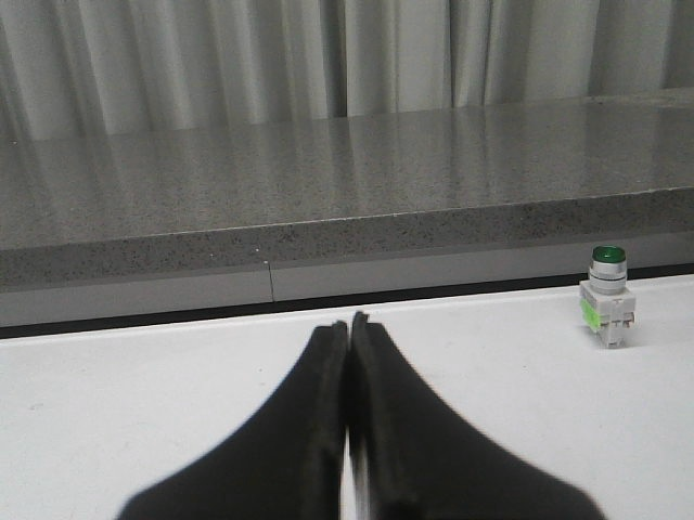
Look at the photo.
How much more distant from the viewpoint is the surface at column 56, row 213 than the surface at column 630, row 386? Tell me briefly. The surface at column 56, row 213 is 19.4 cm farther back.
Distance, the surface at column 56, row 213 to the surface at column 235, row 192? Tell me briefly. About 19.4 cm.
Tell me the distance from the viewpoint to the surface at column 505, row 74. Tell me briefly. About 113.1 cm.
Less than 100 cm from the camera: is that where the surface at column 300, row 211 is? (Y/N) Y
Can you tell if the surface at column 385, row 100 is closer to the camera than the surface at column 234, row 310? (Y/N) N
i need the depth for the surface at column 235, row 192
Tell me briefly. Roughly 62.3 cm from the viewpoint.
